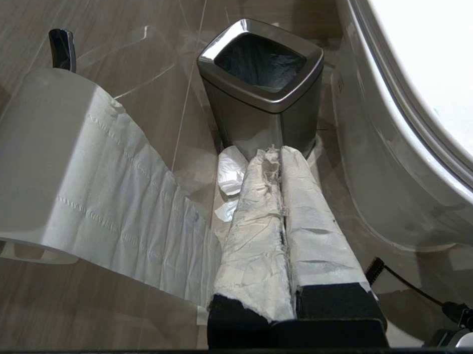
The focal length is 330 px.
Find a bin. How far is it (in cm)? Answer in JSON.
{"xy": [258, 62], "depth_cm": 73.5}
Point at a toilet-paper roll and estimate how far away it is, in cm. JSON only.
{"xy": [73, 195], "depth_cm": 17.3}
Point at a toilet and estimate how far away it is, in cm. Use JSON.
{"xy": [448, 79], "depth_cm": 35.9}
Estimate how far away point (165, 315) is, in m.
0.53
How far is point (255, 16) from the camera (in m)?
1.03
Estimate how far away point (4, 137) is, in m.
0.17
